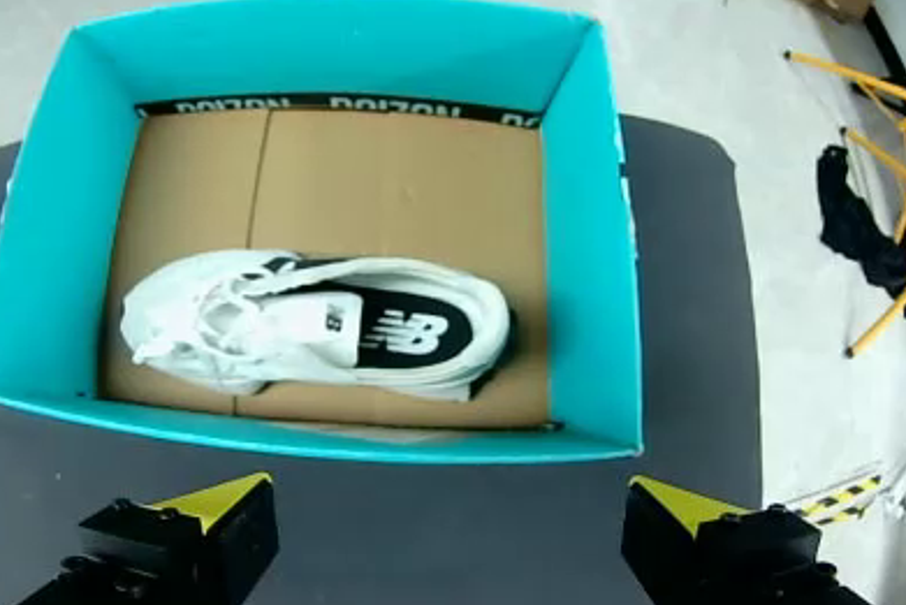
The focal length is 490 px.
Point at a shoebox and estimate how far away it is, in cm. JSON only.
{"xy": [441, 130], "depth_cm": 41.7}
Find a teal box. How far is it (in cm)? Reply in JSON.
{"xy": [524, 66], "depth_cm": 34.4}
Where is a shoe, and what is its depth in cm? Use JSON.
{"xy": [235, 321], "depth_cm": 29.7}
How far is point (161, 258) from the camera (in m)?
0.372
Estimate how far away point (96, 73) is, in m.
0.288
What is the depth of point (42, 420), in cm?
33.8
